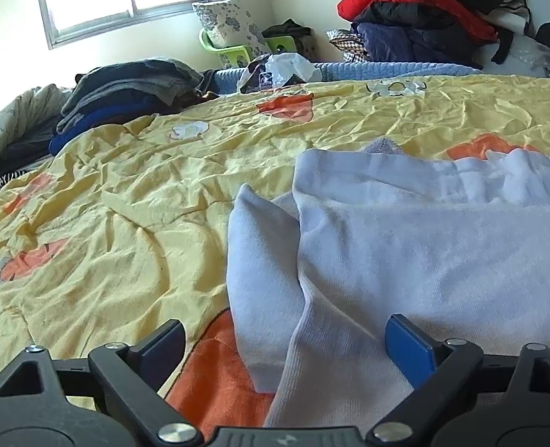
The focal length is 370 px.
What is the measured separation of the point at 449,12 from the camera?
3.843 ft

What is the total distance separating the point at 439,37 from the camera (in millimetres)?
1184

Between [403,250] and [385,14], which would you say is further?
[385,14]

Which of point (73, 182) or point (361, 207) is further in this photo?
point (73, 182)

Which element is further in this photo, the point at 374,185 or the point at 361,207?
the point at 374,185

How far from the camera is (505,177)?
23.2cm

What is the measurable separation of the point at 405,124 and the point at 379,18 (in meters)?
1.232

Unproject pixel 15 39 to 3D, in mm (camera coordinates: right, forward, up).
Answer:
(-1357, 1380, 971)

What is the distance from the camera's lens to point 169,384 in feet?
0.482

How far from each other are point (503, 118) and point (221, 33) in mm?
1865

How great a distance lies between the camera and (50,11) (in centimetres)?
147.3

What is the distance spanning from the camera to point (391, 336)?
5.25 inches

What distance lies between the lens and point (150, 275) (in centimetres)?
22.2

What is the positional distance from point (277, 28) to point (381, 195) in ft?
8.193

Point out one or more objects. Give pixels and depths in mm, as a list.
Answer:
- yellow bedspread [93,229]: 288 mm
- pale lilac knit garment [461,254]: 170 mm

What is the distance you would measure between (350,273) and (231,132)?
1.033 ft

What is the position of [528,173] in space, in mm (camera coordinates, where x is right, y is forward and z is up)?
(182, 217, 38)

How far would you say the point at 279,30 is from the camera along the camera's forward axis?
230.4 cm
